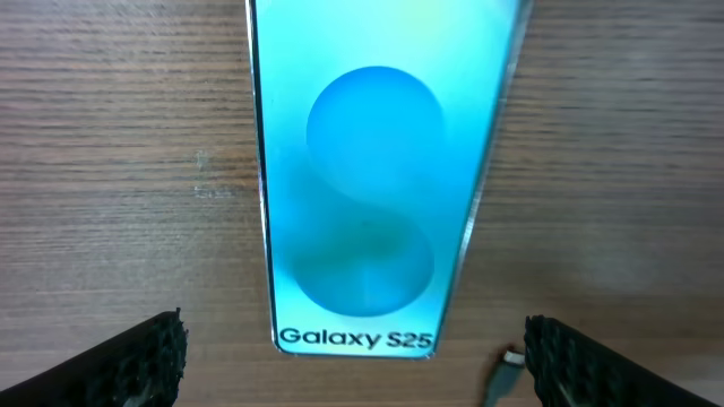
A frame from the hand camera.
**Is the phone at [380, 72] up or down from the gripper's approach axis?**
Up.

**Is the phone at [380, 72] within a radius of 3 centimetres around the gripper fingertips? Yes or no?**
No.

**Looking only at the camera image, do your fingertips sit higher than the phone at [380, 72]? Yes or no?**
No.

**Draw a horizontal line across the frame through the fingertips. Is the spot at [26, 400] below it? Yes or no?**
Yes.

